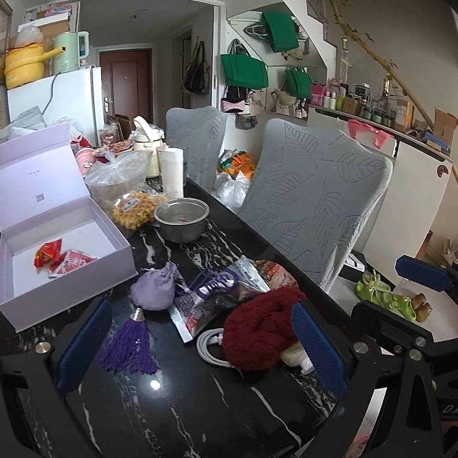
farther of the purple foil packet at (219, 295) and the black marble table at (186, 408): the purple foil packet
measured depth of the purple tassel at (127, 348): 22.9 cm
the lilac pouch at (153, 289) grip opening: 5.3 cm
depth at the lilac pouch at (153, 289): 27.6 cm
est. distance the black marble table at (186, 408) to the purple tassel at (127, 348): 9.7 cm
